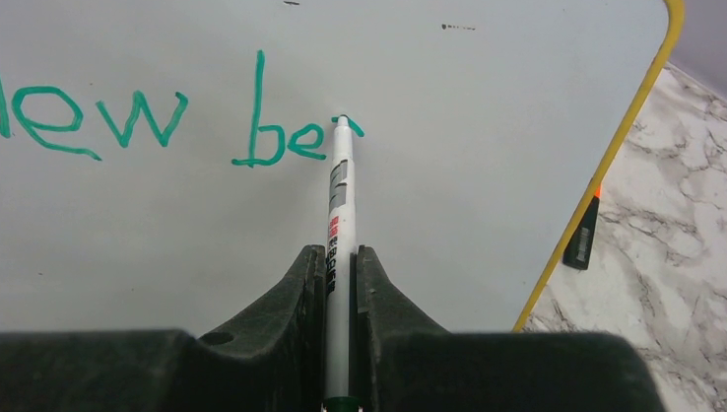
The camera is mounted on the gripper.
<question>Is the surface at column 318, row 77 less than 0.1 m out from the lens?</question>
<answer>No.</answer>
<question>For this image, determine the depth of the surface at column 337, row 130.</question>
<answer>0.186 m.</answer>
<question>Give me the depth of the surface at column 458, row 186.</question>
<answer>0.221 m.</answer>
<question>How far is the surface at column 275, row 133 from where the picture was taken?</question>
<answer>0.193 m.</answer>
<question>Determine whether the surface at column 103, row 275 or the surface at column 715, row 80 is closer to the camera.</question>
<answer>The surface at column 103, row 275.</answer>
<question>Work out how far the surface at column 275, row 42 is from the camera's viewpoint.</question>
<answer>0.169 m.</answer>
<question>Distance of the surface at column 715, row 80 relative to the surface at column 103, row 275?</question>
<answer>0.678 m.</answer>
